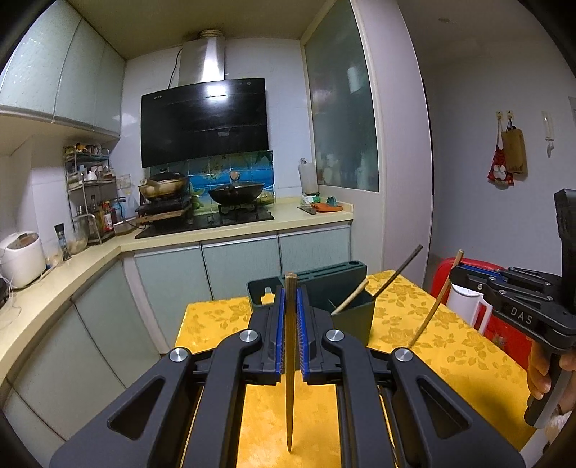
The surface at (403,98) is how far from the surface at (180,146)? 126.3 cm
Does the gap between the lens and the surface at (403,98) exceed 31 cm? yes
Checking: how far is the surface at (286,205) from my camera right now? 148.9 cm
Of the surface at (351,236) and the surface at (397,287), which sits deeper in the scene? the surface at (351,236)
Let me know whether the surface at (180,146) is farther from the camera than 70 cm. yes
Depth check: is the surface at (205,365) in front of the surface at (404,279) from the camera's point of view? yes
